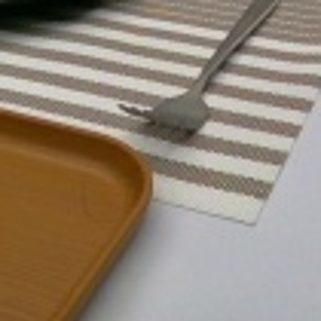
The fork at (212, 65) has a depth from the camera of 322 millimetres.
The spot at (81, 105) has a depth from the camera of 301 millimetres.
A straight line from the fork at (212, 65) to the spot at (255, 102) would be 32 millimetres long.
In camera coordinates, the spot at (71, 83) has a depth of 316 millimetres.
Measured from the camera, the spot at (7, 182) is 247 millimetres away.
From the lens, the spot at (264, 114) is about 296 millimetres away.
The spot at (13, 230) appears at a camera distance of 225 millimetres.
